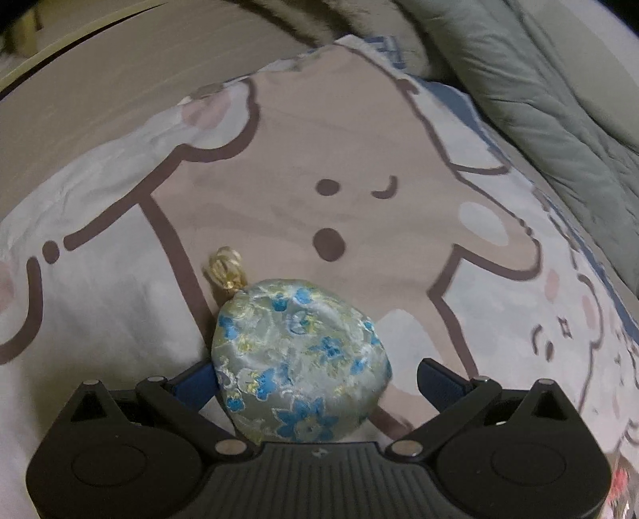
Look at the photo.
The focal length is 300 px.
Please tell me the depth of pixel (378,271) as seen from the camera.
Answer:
about 0.207 m
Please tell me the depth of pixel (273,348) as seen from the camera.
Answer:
about 0.137 m
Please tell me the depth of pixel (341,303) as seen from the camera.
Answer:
about 0.158 m
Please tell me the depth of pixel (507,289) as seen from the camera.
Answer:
about 0.237 m
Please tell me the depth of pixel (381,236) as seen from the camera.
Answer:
about 0.221 m
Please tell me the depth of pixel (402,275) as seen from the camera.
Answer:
about 0.212 m
